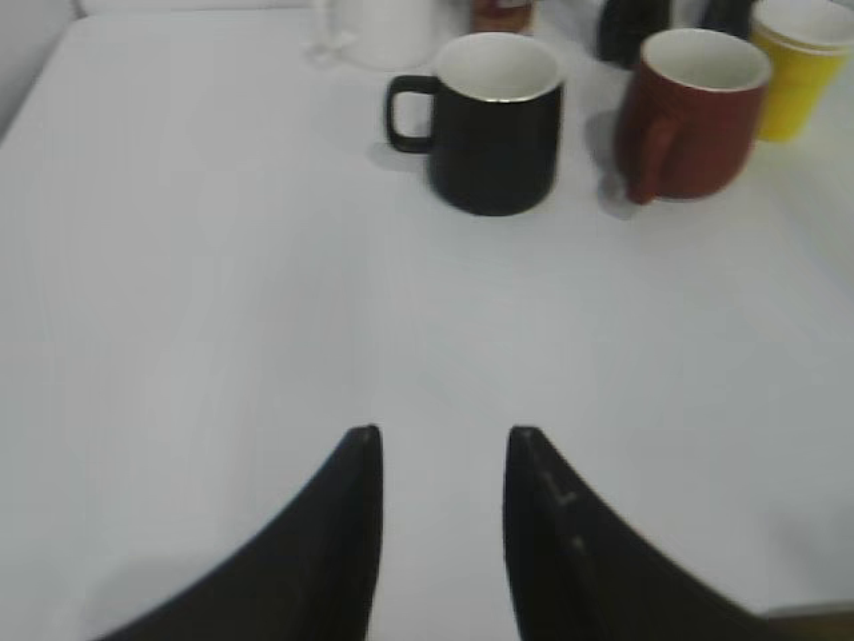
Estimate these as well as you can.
Compared to 8 cm, is the black cup at 491,120 wider? True or false? -> true
What's the depth to the black cup at 491,120? -> I'd say 38.6 cm.
